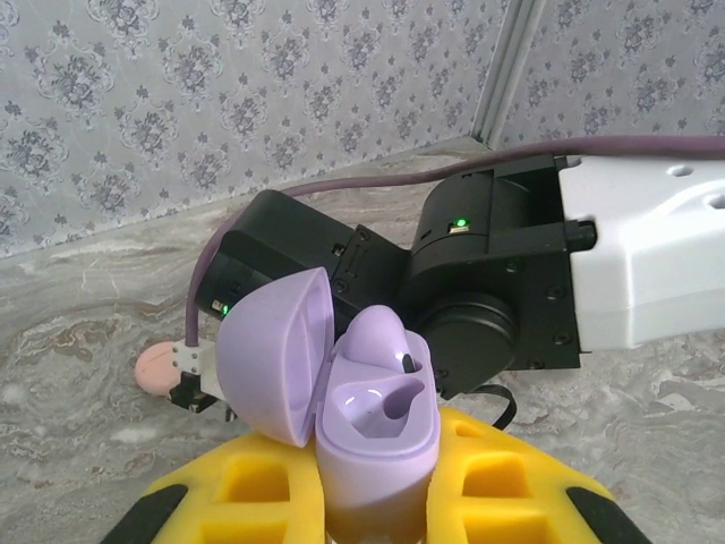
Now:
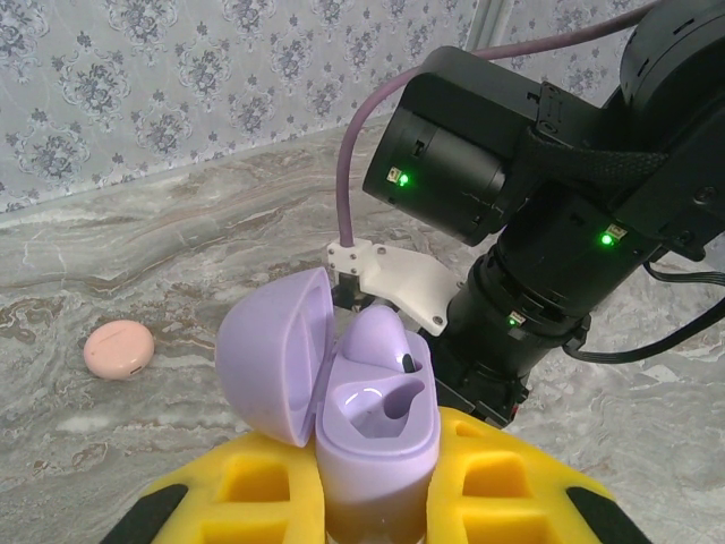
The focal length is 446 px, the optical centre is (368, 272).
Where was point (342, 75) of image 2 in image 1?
[368, 115]
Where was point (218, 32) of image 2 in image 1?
[257, 81]
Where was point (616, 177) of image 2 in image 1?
moved
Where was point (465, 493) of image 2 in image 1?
on the gripper
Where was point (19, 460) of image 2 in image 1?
[79, 465]
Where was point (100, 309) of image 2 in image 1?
[148, 332]
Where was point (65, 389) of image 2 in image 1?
[117, 403]
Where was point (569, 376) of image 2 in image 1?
[584, 402]
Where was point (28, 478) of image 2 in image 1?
[87, 482]
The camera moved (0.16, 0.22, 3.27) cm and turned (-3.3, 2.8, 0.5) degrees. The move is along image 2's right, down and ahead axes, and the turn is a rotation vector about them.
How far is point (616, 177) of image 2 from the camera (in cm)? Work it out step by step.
In image 1: it moved, so can't triangulate
Depth ≈ 15.2 cm
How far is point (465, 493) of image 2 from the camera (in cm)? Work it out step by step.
In image 1: it moves with the camera, so can't triangulate
Depth ≈ 7.0 cm
